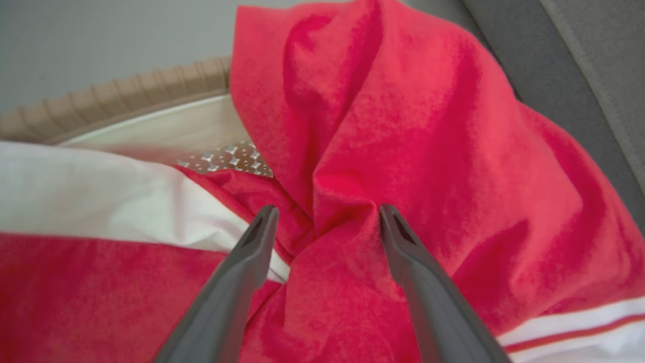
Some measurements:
how far away is the point at (556, 77) from the camera in this shot
Reply in plain English.
Answer:
Roughly 0.258 m from the viewpoint.
What's the depth of the point at (531, 54) in this frame? Reply in plain English.
Answer:
Its depth is about 0.269 m.
how far the point at (556, 77) from the point at (531, 54)
Reply in plain English.
Answer:
Approximately 0.038 m.
How far into the scene is the point at (155, 29), counting from the camera? Reply in plain English.
Answer:
About 0.234 m.
What's the spatial distance between the point at (596, 155) and the point at (164, 38)? Reply in plain English.
Answer:
It's about 0.471 m.
How far are the point at (155, 29) and the point at (543, 67) from each other? Reply in plain English.
Answer:
Roughly 0.414 m.
depth from camera for the point at (596, 155)
Reply in plain English.
Answer:
The depth is 0.255 m.
